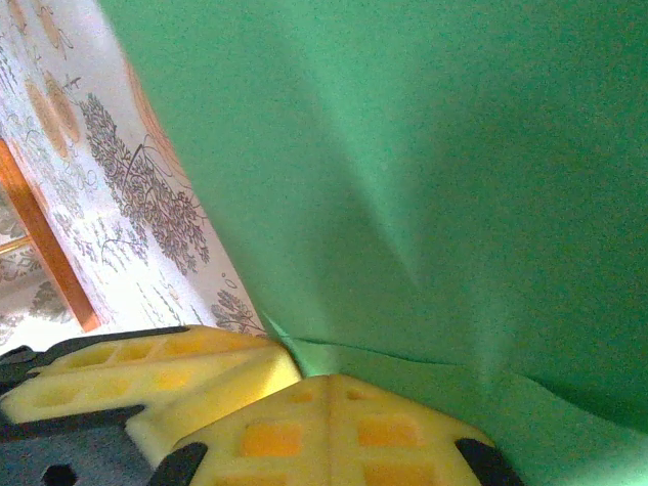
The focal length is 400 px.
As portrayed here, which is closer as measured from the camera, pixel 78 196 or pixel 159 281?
pixel 159 281

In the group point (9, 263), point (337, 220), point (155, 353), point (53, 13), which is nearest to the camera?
point (337, 220)

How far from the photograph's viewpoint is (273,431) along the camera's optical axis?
2.79 inches

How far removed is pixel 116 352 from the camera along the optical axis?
0.106 metres

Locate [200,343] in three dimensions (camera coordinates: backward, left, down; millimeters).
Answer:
(-109, 34, 27)

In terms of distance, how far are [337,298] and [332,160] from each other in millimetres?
28

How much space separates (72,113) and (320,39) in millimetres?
149

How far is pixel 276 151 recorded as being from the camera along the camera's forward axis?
71mm

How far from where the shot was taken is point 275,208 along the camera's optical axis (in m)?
0.079

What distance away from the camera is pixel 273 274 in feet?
0.304

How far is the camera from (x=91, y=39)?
0.112m

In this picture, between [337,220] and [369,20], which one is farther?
[337,220]

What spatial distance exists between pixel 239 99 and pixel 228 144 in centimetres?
1.2

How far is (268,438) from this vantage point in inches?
2.81

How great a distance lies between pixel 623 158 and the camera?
0.115 ft

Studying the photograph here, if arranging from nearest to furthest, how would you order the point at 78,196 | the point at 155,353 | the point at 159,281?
the point at 155,353, the point at 159,281, the point at 78,196

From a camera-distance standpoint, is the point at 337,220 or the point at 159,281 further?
the point at 159,281

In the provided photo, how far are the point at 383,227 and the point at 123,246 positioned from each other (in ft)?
0.568

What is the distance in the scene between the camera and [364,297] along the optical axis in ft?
0.235

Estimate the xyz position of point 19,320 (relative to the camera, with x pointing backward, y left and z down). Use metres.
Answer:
(-0.549, 0.422, 0.108)

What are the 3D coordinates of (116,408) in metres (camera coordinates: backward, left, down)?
(-0.079, 0.041, 0.033)

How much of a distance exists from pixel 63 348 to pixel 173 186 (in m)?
0.055

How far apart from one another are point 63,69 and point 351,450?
0.158m
